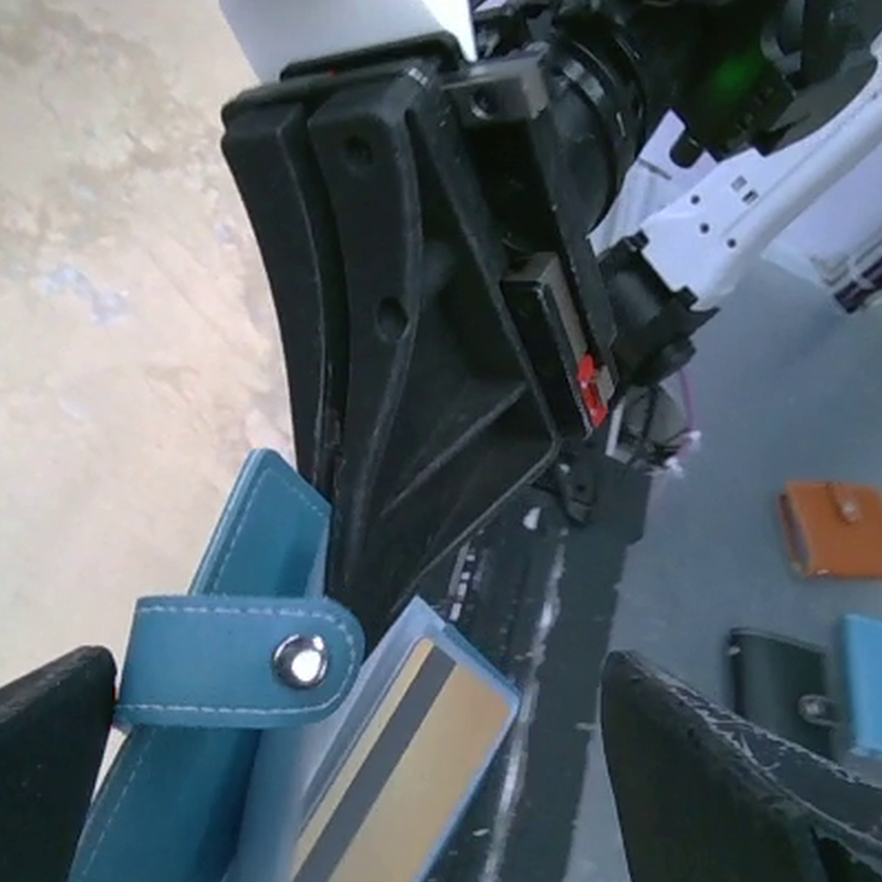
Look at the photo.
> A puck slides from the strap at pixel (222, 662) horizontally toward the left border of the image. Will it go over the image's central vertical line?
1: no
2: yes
1
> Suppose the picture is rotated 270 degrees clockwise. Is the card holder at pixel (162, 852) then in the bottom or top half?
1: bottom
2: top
1
